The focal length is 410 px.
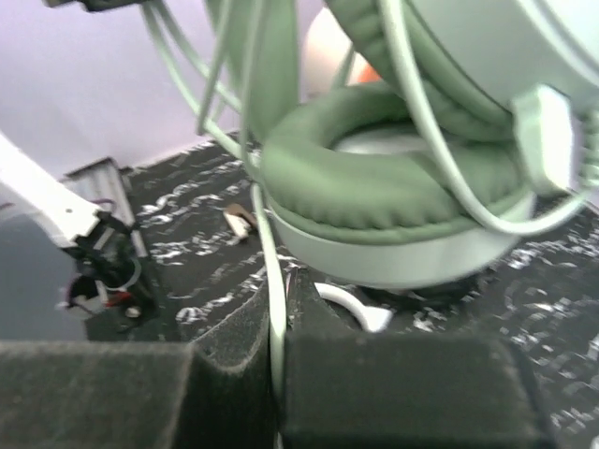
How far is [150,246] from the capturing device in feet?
2.404

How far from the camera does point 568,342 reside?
0.554 metres

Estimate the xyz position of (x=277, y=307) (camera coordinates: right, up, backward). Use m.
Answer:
(-0.006, -0.023, -0.115)

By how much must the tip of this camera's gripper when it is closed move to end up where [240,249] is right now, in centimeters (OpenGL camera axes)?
(-9.9, -2.4, -55.9)

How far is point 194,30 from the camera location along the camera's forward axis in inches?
30.66

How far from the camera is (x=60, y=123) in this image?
78.7 cm

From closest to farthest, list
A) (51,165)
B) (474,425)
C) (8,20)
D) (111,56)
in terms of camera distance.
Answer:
(474,425)
(8,20)
(111,56)
(51,165)

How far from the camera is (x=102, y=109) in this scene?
2.641 ft

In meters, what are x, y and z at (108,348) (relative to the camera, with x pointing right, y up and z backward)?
(-0.016, -0.011, -0.035)

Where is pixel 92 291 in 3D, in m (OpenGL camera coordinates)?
(-0.346, -0.112, -0.682)

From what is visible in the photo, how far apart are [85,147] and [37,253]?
0.766 ft

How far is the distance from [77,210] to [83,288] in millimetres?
187

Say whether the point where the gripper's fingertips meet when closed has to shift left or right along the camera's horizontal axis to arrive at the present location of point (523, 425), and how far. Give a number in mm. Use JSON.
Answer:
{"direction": "right", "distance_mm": 21}

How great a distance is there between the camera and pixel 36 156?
2.653 ft

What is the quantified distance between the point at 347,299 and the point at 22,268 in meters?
0.582

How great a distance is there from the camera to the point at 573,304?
587 millimetres

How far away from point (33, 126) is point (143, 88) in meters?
0.213

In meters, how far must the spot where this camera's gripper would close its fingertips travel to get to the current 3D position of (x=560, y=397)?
0.541

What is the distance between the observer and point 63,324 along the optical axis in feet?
2.143

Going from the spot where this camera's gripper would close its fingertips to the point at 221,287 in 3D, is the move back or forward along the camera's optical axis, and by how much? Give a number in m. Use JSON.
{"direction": "forward", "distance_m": 0.515}

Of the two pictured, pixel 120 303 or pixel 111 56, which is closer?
pixel 120 303

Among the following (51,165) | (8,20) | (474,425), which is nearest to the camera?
(474,425)

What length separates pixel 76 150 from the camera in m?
0.836

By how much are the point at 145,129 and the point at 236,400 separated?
90.9 centimetres

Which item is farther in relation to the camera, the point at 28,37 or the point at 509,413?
the point at 28,37

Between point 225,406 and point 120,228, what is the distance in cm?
61.2
